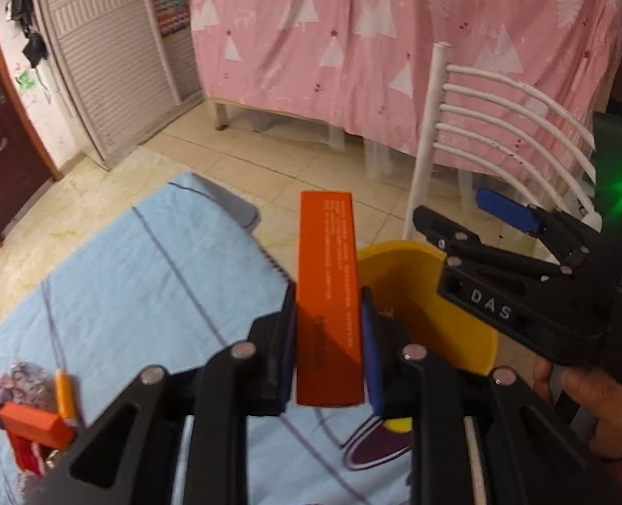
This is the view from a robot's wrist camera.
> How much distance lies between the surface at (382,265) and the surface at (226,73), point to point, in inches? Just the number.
59.7
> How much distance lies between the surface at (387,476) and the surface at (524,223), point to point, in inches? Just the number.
7.9
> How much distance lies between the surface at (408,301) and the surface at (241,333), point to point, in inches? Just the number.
12.9
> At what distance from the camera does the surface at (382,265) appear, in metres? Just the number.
0.407
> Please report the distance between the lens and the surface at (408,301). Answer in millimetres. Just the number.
471
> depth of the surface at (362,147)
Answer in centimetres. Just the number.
152.8
